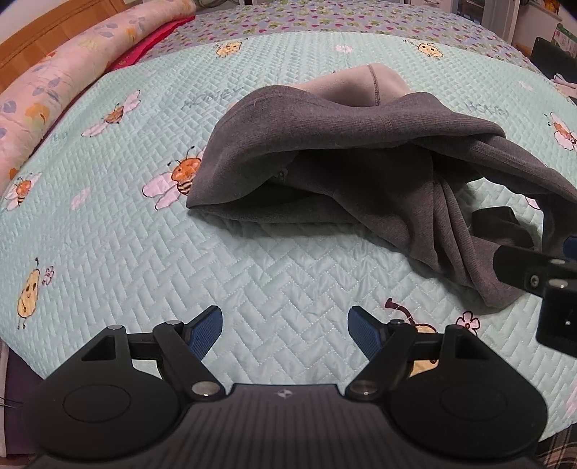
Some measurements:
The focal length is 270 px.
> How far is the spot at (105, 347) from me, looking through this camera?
~7.6 centimetres
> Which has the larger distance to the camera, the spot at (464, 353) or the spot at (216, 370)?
the spot at (216, 370)
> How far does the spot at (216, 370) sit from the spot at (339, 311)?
~13.3 centimetres
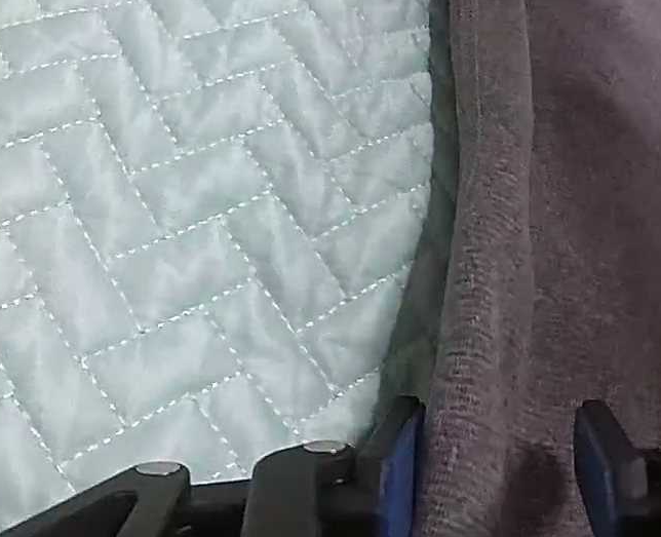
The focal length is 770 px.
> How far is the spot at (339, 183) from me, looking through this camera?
~17.5 centimetres
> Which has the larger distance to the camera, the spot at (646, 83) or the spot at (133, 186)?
the spot at (646, 83)
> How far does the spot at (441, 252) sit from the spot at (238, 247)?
~5.2 centimetres
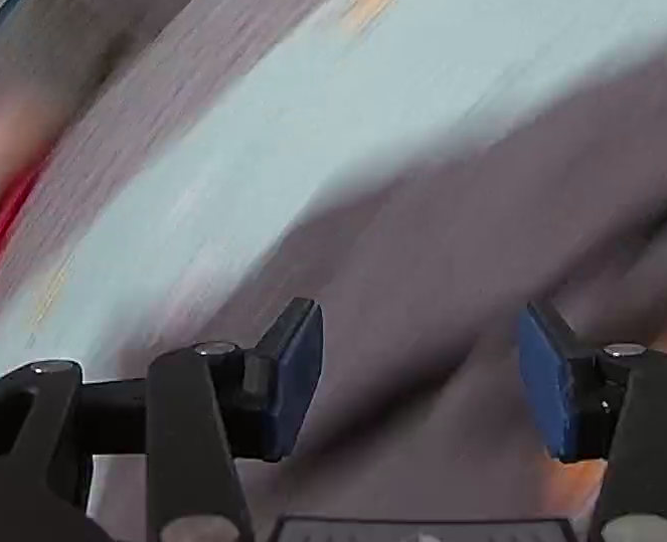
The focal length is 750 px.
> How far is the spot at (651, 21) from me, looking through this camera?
~32.7 centimetres
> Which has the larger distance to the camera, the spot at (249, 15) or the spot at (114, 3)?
the spot at (114, 3)
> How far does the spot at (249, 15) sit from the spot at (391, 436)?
~82.9 centimetres
